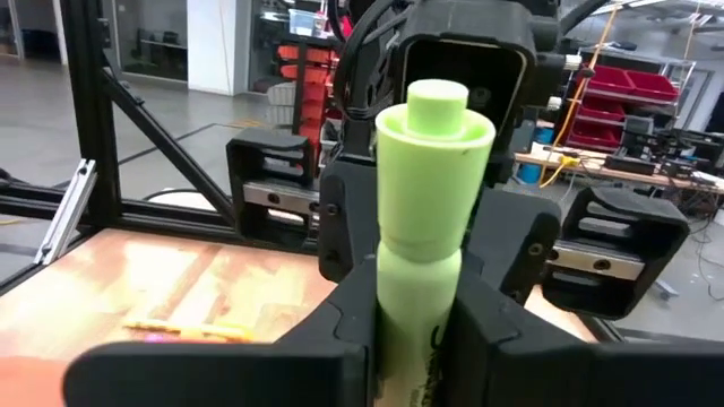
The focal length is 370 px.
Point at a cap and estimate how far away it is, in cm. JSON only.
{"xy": [424, 192], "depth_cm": 5.8}
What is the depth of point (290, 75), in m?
2.48
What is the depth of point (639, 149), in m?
3.47
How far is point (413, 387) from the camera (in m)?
0.08
